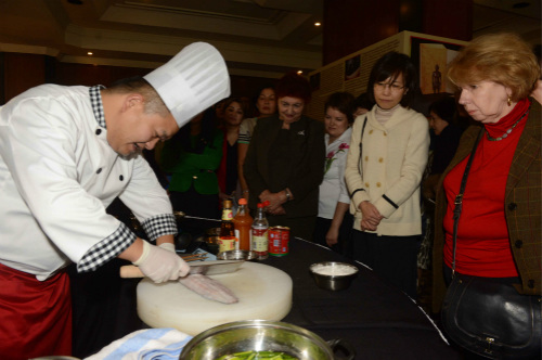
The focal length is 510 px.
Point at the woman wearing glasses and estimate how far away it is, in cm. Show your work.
Location: (388, 174)
Edges: (388, 280), (390, 52)
Size in pixels = √((390 − 388)² + (280 − 52)²) = 228 px
Actual size ≈ 96.5 cm
Depth = focal length × actual size / size in pixels = 510 × 96.5 / 228 = 215.9 cm
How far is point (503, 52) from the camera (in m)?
1.579
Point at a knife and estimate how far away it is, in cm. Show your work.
Location: (193, 268)
Edges: (120, 272), (244, 261)
Size in pixels = √((244 − 120)² + (272 − 261)²) = 124 px
Actual size ≈ 33.8 cm
Depth = focal length × actual size / size in pixels = 510 × 33.8 / 124 = 139.0 cm
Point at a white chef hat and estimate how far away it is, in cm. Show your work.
Location: (191, 80)
Edges: (164, 102), (221, 56)
Size in pixels = √((221 − 164)² + (102 − 56)²) = 73 px
Actual size ≈ 21.3 cm
Depth = focal length × actual size / size in pixels = 510 × 21.3 / 73 = 148.8 cm
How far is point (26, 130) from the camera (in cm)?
123.7
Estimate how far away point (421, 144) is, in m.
2.130
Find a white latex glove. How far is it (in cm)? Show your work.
Location: (160, 264)
Edges: (140, 256), (188, 272)
Size in pixels = √((188 − 140)² + (272 − 256)²) = 51 px
Actual size ≈ 12.9 cm
Depth = focal length × actual size / size in pixels = 510 × 12.9 / 51 = 129.0 cm
